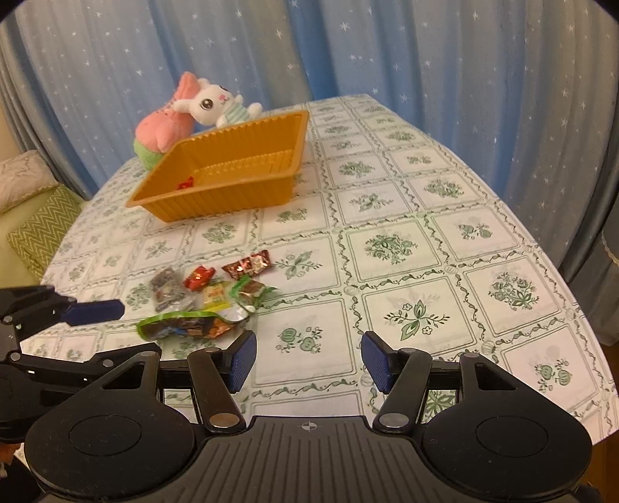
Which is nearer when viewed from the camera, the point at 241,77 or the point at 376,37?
the point at 376,37

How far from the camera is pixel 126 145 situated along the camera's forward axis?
0.976 metres

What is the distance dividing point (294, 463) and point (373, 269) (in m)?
0.241

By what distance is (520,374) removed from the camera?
0.552 feet

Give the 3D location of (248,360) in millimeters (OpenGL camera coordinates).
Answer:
(-24, -38, -111)

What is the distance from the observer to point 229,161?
0.506 metres

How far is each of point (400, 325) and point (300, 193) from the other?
9.39 inches

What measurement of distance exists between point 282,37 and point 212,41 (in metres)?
0.253

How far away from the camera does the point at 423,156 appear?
1.332ft

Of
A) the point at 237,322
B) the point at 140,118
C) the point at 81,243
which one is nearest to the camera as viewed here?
the point at 237,322

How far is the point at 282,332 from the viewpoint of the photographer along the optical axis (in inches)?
9.72

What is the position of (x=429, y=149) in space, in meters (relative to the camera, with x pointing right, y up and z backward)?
(0.197, 0.192, -0.417)

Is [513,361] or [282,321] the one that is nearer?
[513,361]

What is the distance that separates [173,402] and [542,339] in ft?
1.043

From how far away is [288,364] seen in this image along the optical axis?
225mm

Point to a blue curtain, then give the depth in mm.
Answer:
(386, 50), 643 mm

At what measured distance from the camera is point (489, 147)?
725 mm

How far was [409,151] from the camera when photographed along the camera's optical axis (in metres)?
0.421
